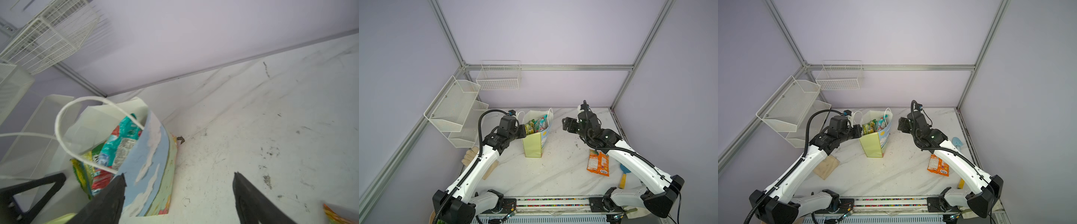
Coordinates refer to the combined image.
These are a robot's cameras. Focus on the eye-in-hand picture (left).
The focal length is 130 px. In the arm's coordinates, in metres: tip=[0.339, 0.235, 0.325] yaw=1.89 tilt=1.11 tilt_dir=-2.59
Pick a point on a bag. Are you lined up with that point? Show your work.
Bag: at (151, 155)
Spot straight below the gripper: (226, 195)
Offset right in the image ≈ -0.098 m
Offset up in the image ≈ 0.053 m
Image right, in the arm's axes = (cos(yaw), sin(yaw)) = (cos(1.89), sin(1.89)) = (-0.314, 0.949)
Image up, in the arm's axes = (-sin(yaw), cos(yaw)) = (-0.949, -0.314)
Move = offset right × image right + offset up × image up = -0.098 × (-0.314, 0.949) + 0.053 × (-0.949, -0.314) = (-0.020, -0.110) m
New position = tip + move = (0.339, 0.235) + (-0.020, -0.110) = (0.319, 0.125) m
Distance to move = √((-0.020)² + (-0.110)²) = 0.112 m
Lined up (within 0.02 m)? 0.112 ≥ 0.02, so no
